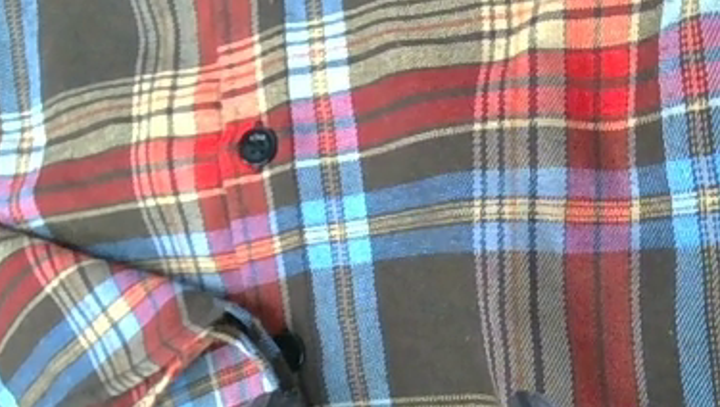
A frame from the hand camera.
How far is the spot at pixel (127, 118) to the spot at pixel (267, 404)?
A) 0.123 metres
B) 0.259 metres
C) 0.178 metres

C

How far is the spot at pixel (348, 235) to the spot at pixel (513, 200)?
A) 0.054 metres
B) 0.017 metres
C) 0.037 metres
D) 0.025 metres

A

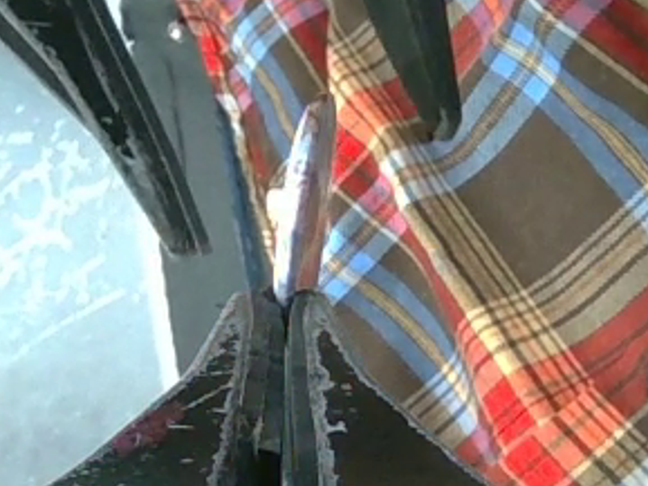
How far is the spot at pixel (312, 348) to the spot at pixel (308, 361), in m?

0.005 metres.

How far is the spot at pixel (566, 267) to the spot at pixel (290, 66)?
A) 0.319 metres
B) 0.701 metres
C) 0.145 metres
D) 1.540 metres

C

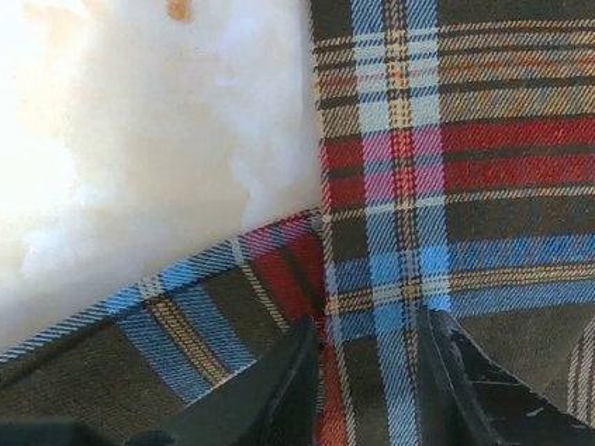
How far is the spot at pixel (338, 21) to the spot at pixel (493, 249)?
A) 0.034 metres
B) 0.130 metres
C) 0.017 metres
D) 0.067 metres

D

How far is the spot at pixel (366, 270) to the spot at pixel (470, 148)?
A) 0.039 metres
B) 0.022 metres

A

